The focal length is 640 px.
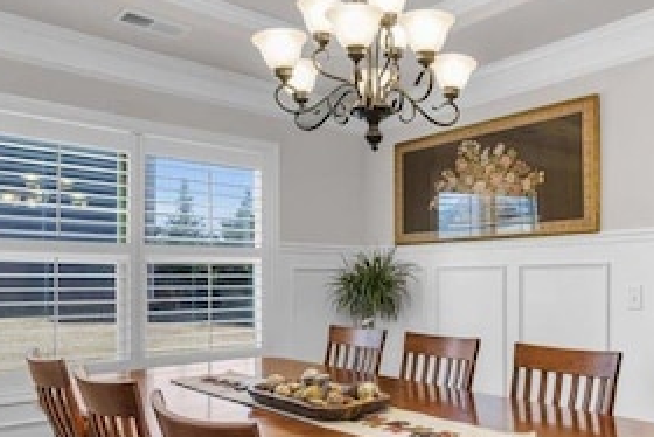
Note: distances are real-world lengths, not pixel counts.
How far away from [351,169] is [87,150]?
1986 millimetres

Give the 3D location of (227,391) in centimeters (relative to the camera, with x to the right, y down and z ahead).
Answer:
(-39, 72, 272)

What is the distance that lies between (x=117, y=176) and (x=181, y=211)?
0.44 m

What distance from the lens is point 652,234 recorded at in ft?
10.5

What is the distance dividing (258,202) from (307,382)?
2.40m

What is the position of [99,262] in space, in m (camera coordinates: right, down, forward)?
(-1.31, 0.27, 4.00)

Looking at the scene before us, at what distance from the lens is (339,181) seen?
201 inches

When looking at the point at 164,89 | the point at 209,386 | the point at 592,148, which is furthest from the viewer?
the point at 164,89

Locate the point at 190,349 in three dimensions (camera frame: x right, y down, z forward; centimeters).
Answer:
(-85, 85, 428)

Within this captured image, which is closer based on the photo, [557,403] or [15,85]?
[557,403]

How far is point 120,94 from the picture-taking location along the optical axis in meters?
4.15

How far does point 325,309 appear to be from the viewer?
4.94 metres

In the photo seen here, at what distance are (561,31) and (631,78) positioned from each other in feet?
1.57

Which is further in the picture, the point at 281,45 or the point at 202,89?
the point at 202,89

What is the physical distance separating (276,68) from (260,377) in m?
1.47

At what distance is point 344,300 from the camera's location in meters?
4.85

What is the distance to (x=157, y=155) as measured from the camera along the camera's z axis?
428cm

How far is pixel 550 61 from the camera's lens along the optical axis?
3.81 m

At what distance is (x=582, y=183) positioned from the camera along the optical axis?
11.7 ft

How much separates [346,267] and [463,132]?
4.66 ft

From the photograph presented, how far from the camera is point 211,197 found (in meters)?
4.49

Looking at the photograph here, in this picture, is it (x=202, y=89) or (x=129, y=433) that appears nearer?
(x=129, y=433)

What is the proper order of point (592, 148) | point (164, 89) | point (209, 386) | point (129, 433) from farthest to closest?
point (164, 89), point (592, 148), point (209, 386), point (129, 433)
